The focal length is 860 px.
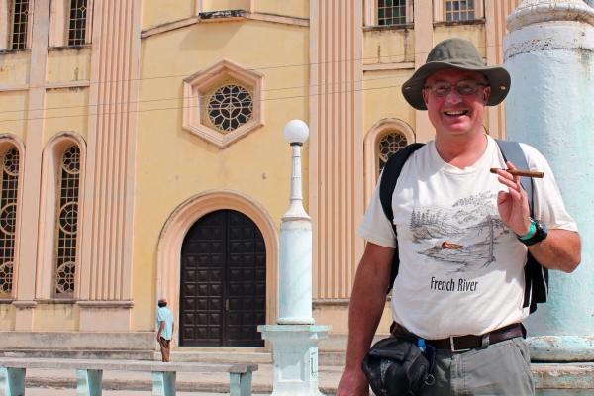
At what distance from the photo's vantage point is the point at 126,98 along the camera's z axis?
720 inches

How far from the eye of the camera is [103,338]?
17.4m

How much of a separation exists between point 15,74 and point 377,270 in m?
17.5

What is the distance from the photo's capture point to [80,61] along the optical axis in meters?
18.7

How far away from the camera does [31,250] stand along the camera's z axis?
59.8ft

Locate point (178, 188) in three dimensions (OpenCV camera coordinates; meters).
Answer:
(-2.43, -0.19, 17.66)

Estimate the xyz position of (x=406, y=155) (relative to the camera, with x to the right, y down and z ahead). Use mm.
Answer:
(410, -158, 3227)

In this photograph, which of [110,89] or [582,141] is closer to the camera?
[582,141]

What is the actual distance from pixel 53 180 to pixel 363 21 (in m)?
7.44

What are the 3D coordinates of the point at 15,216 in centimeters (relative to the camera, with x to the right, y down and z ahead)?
(-616, 40, 1883)

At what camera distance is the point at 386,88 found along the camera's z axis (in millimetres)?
16938

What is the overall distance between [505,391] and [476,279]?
0.37m

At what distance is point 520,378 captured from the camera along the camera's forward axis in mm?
2812

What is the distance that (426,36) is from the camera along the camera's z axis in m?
16.7

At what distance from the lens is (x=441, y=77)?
3.10 m

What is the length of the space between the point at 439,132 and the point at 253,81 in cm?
1487

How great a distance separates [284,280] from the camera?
1094cm

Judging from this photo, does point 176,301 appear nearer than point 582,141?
No

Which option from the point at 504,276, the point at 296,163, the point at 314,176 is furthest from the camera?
the point at 314,176

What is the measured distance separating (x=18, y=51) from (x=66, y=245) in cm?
452

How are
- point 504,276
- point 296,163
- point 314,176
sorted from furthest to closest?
1. point 314,176
2. point 296,163
3. point 504,276

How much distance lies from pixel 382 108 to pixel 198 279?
509 cm

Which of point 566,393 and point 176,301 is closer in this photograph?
point 566,393
